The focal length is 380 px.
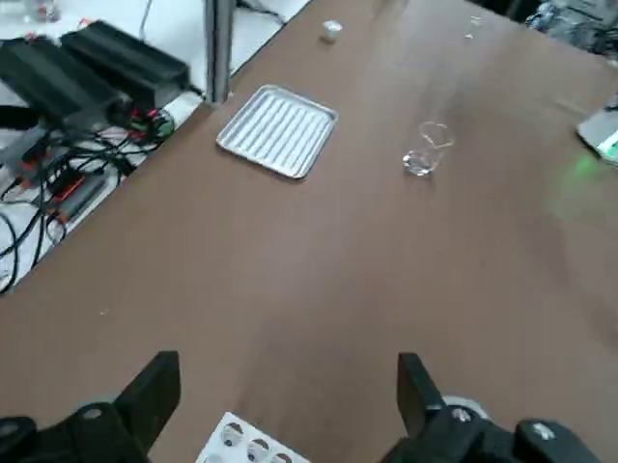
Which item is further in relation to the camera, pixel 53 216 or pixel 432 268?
pixel 432 268

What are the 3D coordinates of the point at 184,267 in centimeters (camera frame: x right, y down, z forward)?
(-20.1, 5.0, 59.9)

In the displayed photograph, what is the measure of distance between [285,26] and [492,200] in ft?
2.532

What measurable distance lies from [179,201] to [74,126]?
0.777ft

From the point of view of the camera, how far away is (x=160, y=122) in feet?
2.466

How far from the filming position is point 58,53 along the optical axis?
2.439 ft

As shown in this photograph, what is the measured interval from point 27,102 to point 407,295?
0.772 m

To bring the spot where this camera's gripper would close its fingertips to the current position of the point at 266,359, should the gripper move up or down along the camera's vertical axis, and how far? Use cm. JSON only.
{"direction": "down", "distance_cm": 12.9}

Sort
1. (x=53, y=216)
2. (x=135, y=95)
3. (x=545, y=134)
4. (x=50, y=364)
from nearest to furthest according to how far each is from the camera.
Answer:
(x=50, y=364), (x=53, y=216), (x=135, y=95), (x=545, y=134)

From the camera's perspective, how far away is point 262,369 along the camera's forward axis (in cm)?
53.7

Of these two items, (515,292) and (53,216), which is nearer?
(53,216)

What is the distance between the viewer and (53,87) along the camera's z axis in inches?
27.13

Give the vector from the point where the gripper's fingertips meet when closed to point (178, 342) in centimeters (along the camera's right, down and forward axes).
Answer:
(-18.1, 10.1, 37.6)

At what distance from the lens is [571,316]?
0.718m

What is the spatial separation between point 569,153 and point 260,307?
991 millimetres

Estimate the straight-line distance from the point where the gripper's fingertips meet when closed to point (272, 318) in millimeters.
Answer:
438

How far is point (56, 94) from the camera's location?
2.237 ft

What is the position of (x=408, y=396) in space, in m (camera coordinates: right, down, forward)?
(0.032, 0.051, 0.120)

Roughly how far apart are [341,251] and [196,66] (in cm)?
59.6

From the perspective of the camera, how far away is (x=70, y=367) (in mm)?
484

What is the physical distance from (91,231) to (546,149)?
44.17 inches

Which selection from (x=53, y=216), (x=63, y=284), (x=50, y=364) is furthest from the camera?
(x=53, y=216)

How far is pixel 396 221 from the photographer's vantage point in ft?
2.481

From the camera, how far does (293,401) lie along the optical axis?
20.54 inches

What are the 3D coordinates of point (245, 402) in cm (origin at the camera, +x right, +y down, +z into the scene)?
(-8.8, 22.6, 50.8)

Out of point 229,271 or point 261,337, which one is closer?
point 261,337

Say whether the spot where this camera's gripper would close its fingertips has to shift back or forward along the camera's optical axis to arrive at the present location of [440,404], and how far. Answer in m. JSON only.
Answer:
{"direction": "back", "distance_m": 0.052}
